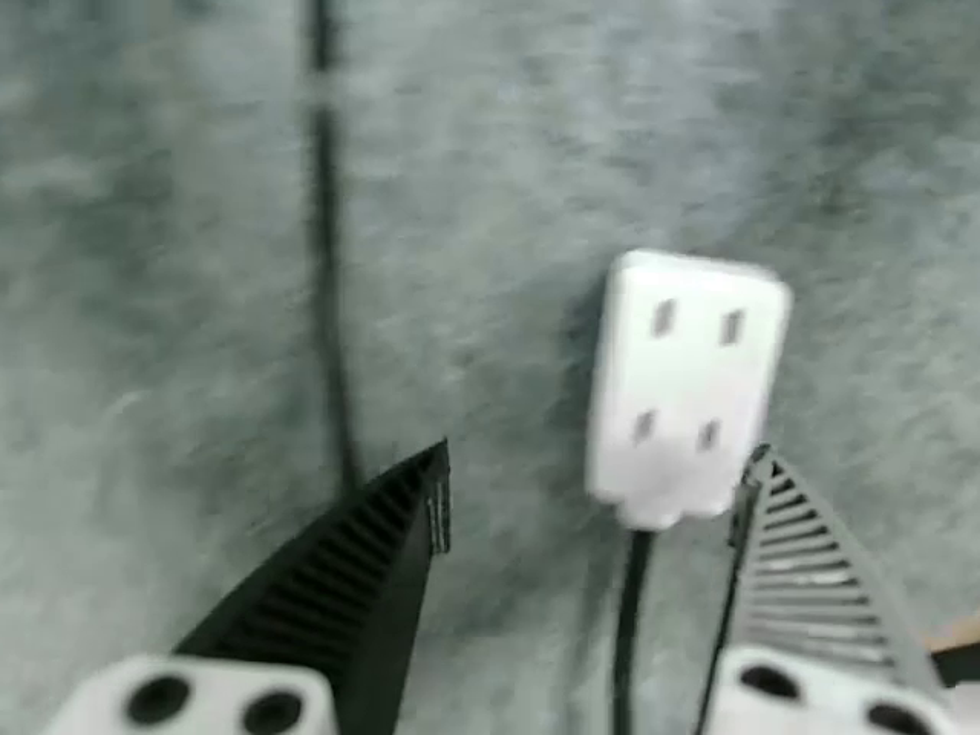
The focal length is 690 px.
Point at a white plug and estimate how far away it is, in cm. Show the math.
Pixel: (692, 325)
Edge pixels: (595, 382), (766, 407)
Size in the image = √((766 - 595)² + (407 - 382)²) = 173 px
Physical size ≈ 3.1 cm
Depth = focal length · physical size / size in the image = 690 · 3.1 / 173 = 12.4 cm
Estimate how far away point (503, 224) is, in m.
0.139
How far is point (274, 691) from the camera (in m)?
0.073
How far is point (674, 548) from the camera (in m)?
0.161
